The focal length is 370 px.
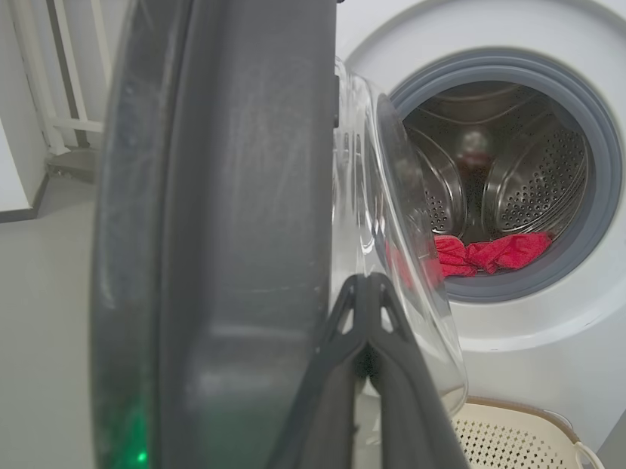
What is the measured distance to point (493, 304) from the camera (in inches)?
19.80

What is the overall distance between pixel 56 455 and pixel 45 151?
3.938 feet

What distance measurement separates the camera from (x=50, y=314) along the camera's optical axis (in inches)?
37.18

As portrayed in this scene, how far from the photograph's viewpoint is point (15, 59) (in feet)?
4.136

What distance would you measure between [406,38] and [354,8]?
0.065 m

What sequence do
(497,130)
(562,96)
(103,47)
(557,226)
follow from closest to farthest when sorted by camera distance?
1. (562,96)
2. (557,226)
3. (497,130)
4. (103,47)

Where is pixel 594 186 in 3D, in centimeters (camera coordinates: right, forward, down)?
(33.3, 39.1, -5.6)

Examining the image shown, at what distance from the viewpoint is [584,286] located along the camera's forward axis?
1.455 feet

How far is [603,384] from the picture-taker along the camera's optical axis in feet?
1.557

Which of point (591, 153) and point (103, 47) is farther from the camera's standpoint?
point (103, 47)

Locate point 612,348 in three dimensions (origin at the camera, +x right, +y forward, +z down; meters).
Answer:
(0.405, 0.446, 0.157)

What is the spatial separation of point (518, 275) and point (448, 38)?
323 mm

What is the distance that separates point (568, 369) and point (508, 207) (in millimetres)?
365

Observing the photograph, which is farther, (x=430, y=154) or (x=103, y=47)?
(x=103, y=47)

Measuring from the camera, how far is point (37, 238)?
4.142 ft

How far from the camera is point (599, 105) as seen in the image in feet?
1.157

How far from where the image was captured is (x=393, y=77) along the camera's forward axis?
0.416 metres

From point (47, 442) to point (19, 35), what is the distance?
127.8 cm

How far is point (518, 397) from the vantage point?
533mm

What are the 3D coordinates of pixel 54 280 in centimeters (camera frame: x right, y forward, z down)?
(-67.9, 106.5, 12.1)

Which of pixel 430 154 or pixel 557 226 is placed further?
pixel 430 154

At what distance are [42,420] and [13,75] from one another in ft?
3.665

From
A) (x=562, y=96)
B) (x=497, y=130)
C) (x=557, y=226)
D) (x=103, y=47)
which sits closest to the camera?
(x=562, y=96)
